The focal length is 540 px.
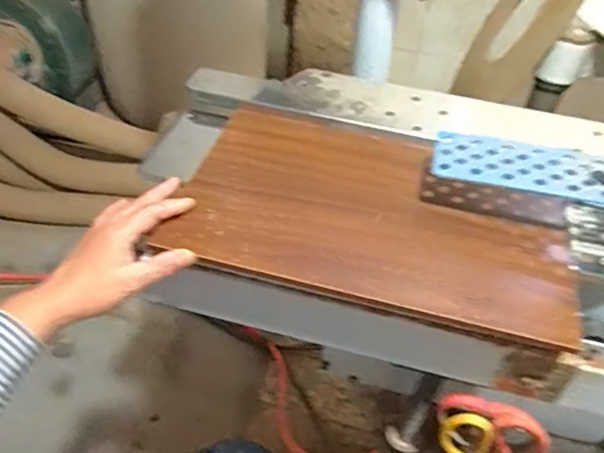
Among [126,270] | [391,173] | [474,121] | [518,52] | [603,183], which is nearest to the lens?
[126,270]

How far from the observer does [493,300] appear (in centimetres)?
47.9

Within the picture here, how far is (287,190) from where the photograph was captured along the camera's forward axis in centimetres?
56.1

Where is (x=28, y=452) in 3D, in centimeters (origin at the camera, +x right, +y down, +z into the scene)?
(-65.3, 53.9, 129.0)

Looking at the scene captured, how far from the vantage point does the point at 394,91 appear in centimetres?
69.2

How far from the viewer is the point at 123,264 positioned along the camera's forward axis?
47.1cm

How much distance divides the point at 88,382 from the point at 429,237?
118.9 cm

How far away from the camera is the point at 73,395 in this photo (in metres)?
1.39

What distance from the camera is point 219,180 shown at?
565 mm

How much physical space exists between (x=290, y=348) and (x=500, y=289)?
41.77 inches

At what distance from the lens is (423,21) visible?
2114mm

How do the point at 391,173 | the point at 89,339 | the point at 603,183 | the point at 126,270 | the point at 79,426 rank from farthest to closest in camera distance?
the point at 89,339, the point at 79,426, the point at 391,173, the point at 603,183, the point at 126,270

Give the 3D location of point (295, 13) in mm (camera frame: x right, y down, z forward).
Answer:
(-27, -829, 2105)

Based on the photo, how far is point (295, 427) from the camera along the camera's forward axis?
4.540ft

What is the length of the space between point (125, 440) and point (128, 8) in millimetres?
1380

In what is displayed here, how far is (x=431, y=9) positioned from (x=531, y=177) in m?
1.79

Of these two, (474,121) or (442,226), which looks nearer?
(442,226)

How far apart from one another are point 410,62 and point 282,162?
1752 mm

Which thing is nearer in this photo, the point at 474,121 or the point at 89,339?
the point at 474,121

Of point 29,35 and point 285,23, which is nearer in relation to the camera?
point 29,35

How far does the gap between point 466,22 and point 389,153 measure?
5.609 ft

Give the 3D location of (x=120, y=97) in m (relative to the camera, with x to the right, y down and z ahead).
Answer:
(-0.701, -0.499, 2.091)

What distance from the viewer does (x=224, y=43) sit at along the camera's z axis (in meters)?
2.01
